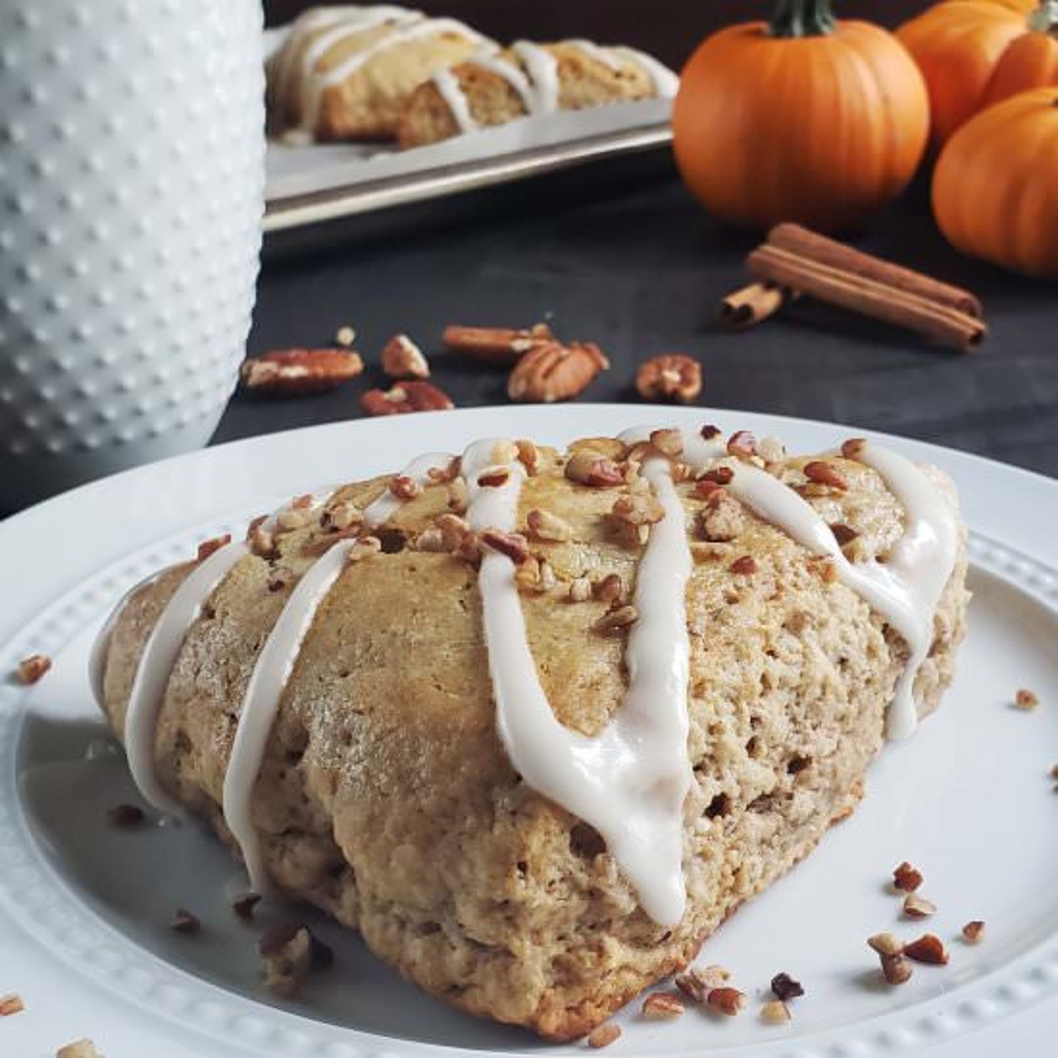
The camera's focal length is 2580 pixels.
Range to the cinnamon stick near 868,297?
59.6 cm

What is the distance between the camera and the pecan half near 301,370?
54.8 cm

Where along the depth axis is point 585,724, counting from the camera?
31.6 cm

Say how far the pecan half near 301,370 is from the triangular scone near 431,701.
23.6 cm

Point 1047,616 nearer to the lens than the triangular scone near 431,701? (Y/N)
N

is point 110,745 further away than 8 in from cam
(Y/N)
Y

